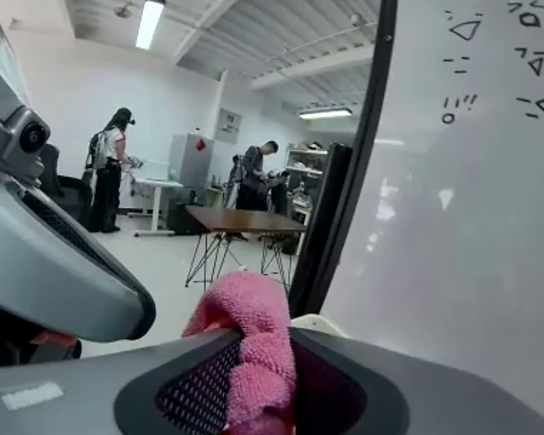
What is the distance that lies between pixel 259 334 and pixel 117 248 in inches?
111.80

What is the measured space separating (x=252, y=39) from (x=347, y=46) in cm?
127.7

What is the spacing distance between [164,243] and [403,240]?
2.930m

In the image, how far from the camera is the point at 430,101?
0.153m

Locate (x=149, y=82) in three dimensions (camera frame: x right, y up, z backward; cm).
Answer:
(-200.5, 225.5, -298.2)

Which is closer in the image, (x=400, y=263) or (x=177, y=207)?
(x=400, y=263)

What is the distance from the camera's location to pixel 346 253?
20.1 centimetres

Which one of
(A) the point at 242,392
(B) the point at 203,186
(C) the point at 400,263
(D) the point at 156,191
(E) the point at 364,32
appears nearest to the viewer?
(A) the point at 242,392

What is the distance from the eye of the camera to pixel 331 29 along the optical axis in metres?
1.982

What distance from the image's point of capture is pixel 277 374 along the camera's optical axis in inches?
2.97

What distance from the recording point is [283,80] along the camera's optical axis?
319.5 centimetres

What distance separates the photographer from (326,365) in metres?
0.068

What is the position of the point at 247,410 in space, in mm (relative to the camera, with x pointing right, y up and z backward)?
(-9, -76, -68)

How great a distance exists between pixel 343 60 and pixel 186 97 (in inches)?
101.31

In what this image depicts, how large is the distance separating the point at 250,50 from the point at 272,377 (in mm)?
3780

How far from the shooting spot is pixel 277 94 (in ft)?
13.083

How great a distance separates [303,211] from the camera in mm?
3181

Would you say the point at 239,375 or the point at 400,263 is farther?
the point at 400,263

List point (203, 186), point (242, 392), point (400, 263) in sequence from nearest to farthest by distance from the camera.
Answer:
point (242, 392) → point (400, 263) → point (203, 186)

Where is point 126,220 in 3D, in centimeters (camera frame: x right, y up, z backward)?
(-231.3, -3.2, -307.4)

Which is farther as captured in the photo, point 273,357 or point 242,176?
point 242,176

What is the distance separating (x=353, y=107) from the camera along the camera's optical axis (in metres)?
3.624

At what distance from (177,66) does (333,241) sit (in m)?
4.282
